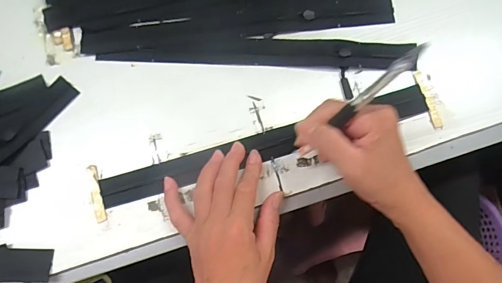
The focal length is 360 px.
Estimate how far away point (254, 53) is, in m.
0.400
